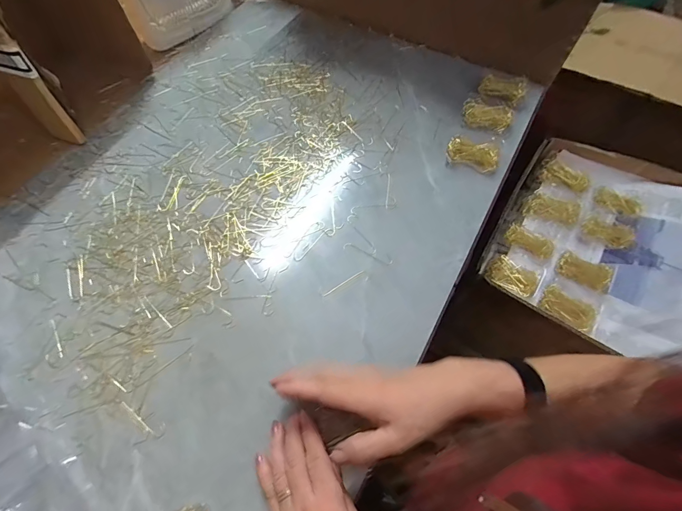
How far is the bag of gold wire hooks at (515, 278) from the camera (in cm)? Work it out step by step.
Edges: (490, 263), (536, 289)
Real size ≈ 8.0 cm
Apparent size = sqrt((536 - 490)^2 + (289 - 263)^2) = 53 px
Focal length ≈ 350 px
Distance = focal length * real size / apparent size = 350 * 8.0 / 53 = 52.8 cm
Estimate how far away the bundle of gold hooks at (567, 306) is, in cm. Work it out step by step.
Edges: (542, 295), (595, 324)
Real size ≈ 8.7 cm
Apparent size = sqrt((595 - 542)^2 + (324 - 295)^2) = 60 px
Distance = focal length * real size / apparent size = 350 * 8.7 / 60 = 50.7 cm
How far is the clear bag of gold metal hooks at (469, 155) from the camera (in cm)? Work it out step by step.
Edges: (446, 150), (498, 161)
Real size ≈ 7.7 cm
Apparent size = sqrt((498 - 446)^2 + (161 - 150)^2) = 53 px
Distance = focal length * real size / apparent size = 350 * 7.7 / 53 = 50.8 cm
